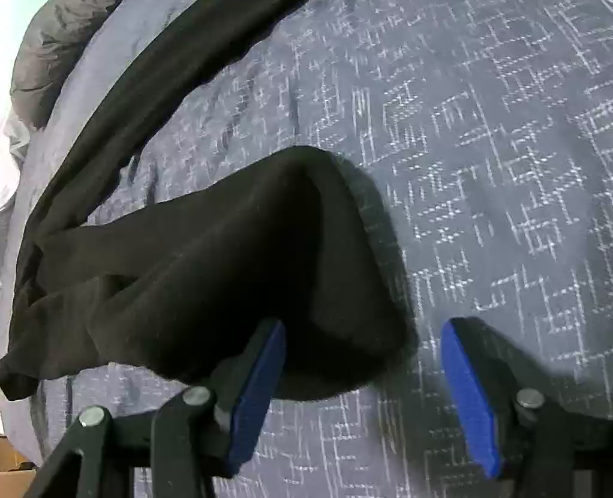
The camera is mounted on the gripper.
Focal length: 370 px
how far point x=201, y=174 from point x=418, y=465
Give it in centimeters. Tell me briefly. roughly 23.4 centimeters
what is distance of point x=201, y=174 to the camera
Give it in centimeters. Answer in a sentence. The camera is 26.5 centimeters from point x=201, y=174.
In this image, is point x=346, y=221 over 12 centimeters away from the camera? yes
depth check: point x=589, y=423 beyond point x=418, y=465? no
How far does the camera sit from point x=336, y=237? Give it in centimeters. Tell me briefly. 14.7 centimeters.
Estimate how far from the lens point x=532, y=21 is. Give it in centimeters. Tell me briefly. Roughly 11.8 centimeters from the viewpoint.
